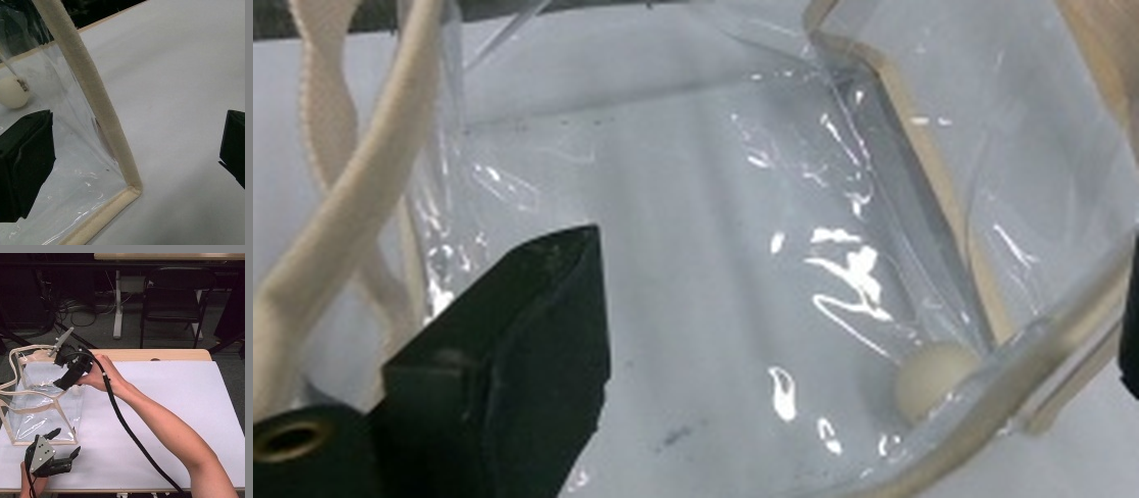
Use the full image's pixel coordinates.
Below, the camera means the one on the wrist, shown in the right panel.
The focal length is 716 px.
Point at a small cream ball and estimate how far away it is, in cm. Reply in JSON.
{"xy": [934, 378], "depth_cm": 32.4}
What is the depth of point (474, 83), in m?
0.345
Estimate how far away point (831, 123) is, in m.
0.374
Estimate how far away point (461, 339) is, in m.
0.067
